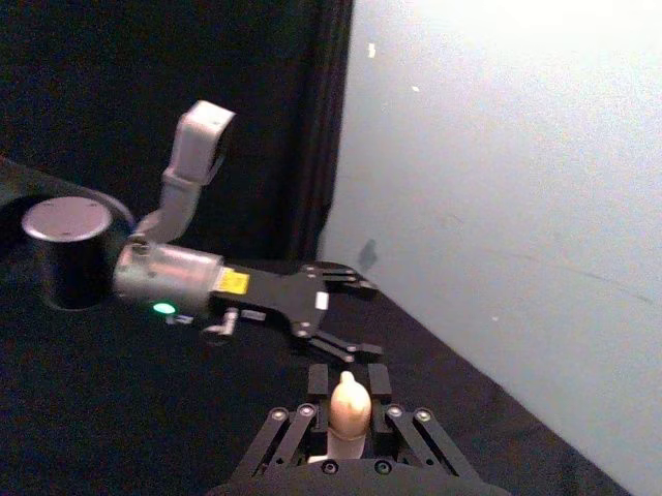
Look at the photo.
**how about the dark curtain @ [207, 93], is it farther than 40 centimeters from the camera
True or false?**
True.

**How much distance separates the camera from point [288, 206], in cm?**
101.5 centimeters.

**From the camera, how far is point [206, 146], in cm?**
25.1 centimeters.

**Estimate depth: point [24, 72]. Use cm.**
69.7 centimeters.

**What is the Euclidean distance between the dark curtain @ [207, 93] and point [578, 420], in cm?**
84.0 centimeters.

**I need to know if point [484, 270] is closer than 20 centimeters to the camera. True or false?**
False.

